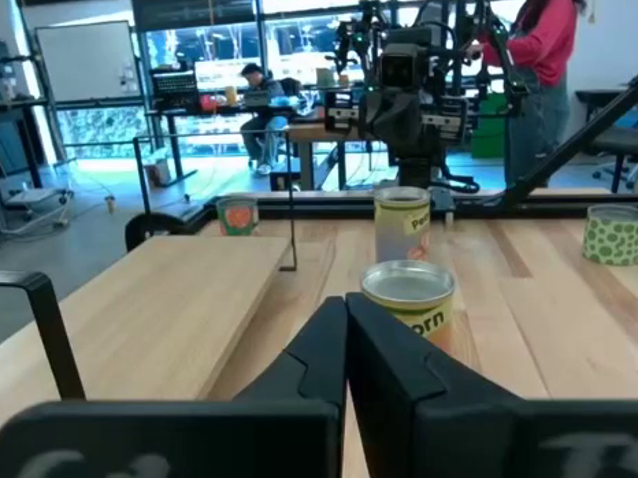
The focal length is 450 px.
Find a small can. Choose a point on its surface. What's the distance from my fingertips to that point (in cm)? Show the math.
Where the fingertips would meet: pixel (342, 312), depth ≈ 11.0 cm
Small can: pixel (401, 217), depth ≈ 51.0 cm
Ahead = object depth - fingertip depth = 51.0 - 11.0 = 40.0 cm
Right of the fingertips ≈ 10.5 cm
Down from the fingertips ≈ -4.0 cm
Distance = √(ahead² + right² + down²) = √(40.0² + 10.5² + (-4.0)²) = 41.5 cm
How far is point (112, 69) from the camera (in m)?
4.27
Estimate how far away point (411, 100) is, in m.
0.54
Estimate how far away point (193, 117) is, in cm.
395.1
